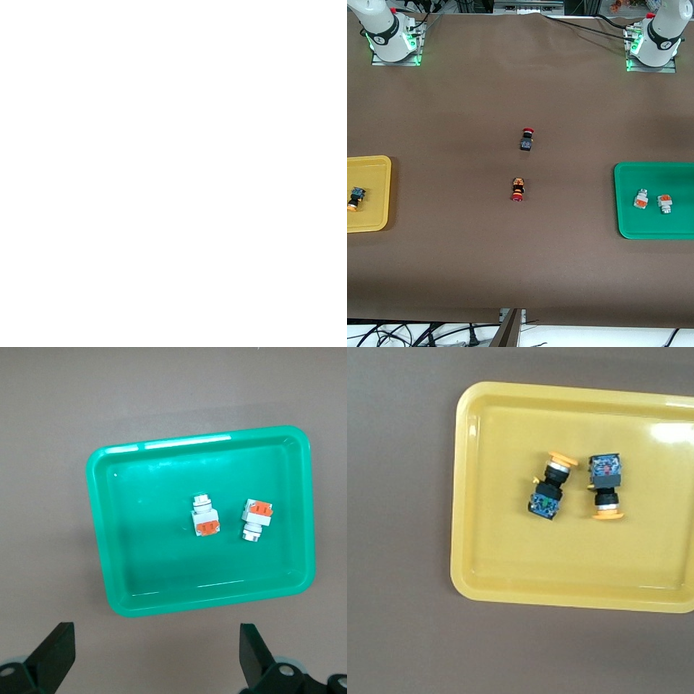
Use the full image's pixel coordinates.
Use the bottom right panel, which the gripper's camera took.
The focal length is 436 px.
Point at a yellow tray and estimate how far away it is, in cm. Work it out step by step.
Location: (502, 559)
Opposite edges: (584, 607), (599, 389)
Apparent span = sqrt((599 - 584)^2 + (607 - 389)^2) = 219 px
Real span: about 26.6 cm
Distance from the camera = focal length * real span / apparent span = 436 * 26.6 / 219 = 53.0 cm
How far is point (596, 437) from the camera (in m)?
0.539
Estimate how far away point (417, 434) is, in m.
0.537
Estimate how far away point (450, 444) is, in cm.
54.0
